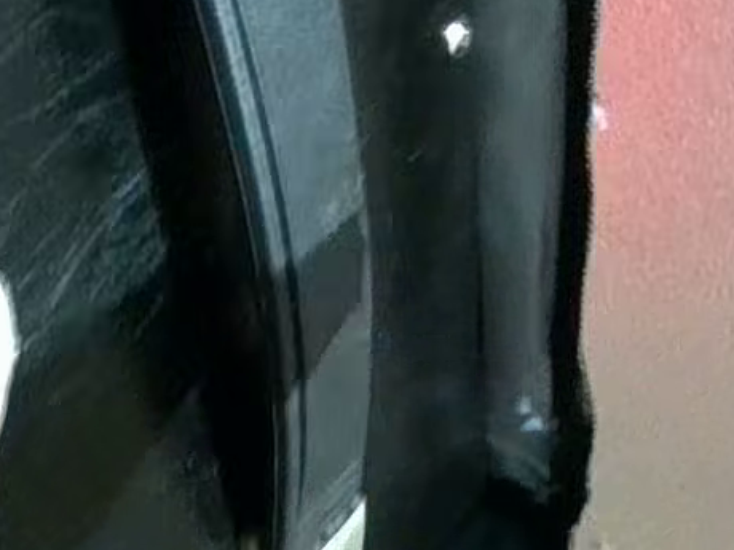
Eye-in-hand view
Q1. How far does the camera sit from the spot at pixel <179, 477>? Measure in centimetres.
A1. 16.4

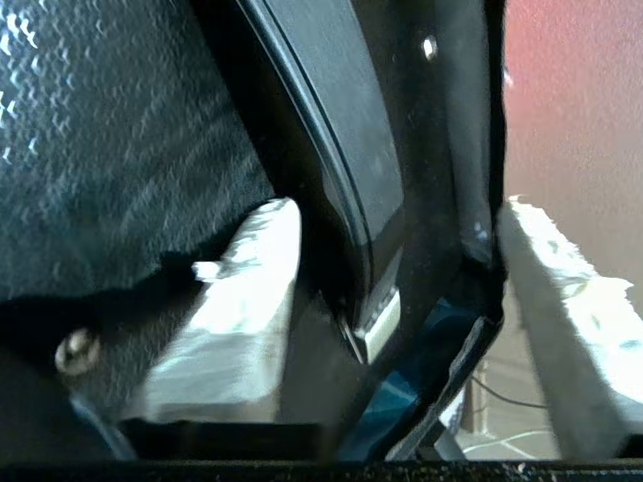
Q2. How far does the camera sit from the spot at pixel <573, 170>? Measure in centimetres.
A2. 37.3

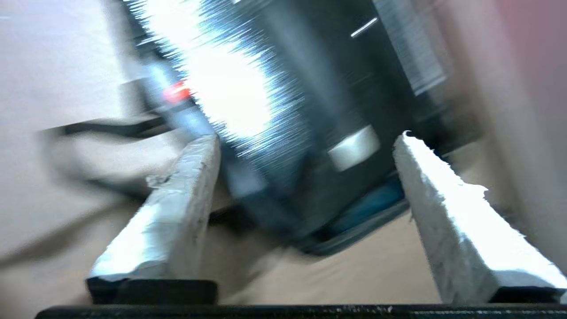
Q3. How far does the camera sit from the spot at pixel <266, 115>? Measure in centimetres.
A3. 25.4

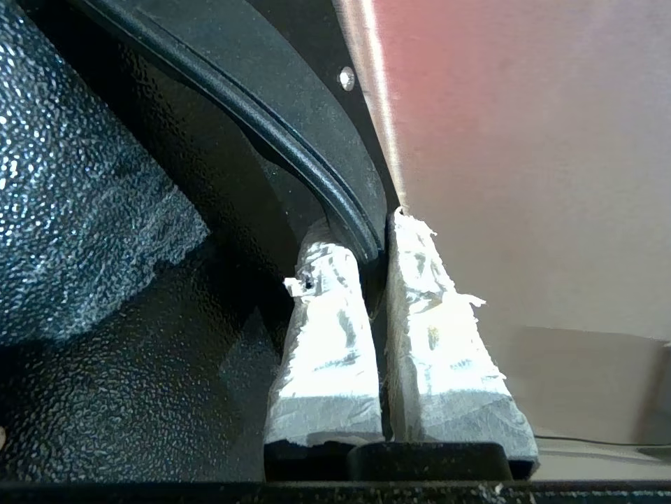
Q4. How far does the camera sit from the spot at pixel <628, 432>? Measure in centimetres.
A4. 48.4

